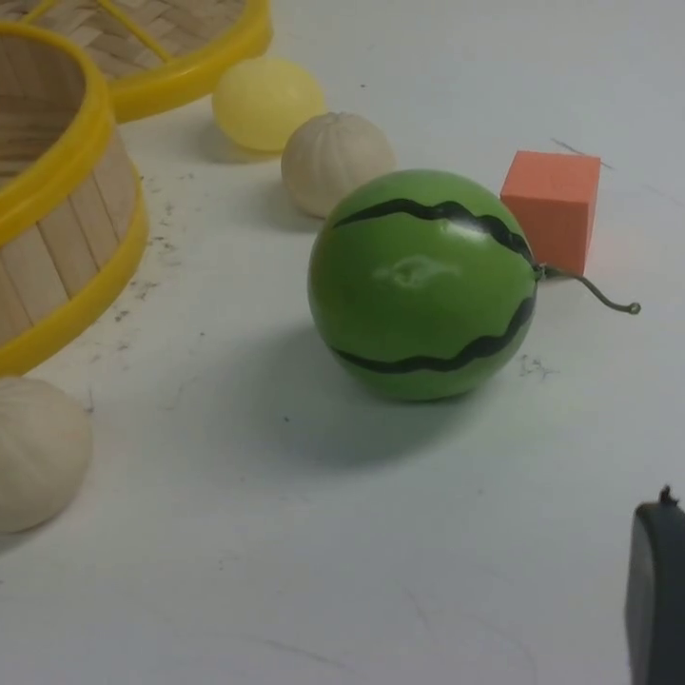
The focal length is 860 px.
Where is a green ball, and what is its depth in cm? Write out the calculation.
Location: (423, 274)
Edges: (352, 193), (492, 375)
Size in pixels = sqrt((492 - 352)^2 + (375 - 193)^2) = 230 px
True size ≈ 7.1 cm
Depth = focal length * true size / size in pixels = 860 * 7.1 / 230 = 26.5 cm
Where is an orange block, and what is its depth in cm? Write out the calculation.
Location: (550, 188)
Edges: (539, 261), (554, 153)
Size in pixels = sqrt((554 - 539)^2 + (261 - 153)^2) = 109 px
True size ≈ 4.2 cm
Depth = focal length * true size / size in pixels = 860 * 4.2 / 109 = 33.1 cm
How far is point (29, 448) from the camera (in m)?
0.256
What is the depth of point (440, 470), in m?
0.276
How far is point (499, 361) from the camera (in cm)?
27.3
